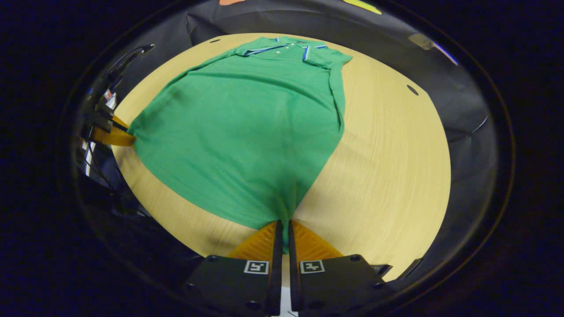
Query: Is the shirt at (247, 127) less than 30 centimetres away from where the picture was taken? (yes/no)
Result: Yes.
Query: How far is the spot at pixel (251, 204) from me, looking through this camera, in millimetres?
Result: 140 millimetres.
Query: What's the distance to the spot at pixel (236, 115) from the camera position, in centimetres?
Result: 17.6 centimetres.
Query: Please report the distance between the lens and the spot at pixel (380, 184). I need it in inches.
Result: 5.8 inches.
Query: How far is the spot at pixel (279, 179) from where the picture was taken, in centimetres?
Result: 14.7 centimetres.
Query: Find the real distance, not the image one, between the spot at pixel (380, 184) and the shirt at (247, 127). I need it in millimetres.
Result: 188 millimetres.
